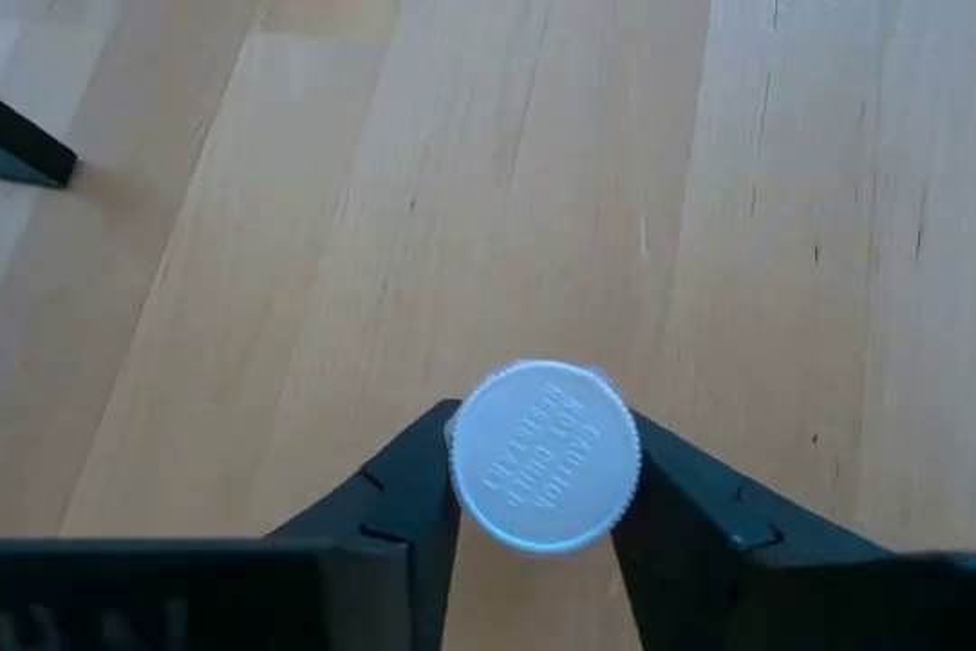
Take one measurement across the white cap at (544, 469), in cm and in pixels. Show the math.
Real size ≈ 2.8 cm
Edges: (544, 360), (544, 552)
Apparent size = 552 − 360 = 192 px
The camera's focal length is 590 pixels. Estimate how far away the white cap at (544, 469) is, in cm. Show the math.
Distance from the camera = focal length × real size / apparent size = 590 × 2.8 / 192 = 8.6 cm
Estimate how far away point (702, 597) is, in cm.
6.7
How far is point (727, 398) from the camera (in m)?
0.139
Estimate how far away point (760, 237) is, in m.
0.150
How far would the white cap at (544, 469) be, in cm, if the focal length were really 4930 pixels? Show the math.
Distance from the camera = focal length × real size / apparent size = 4930 × 2.8 / 192 = 71.9 cm
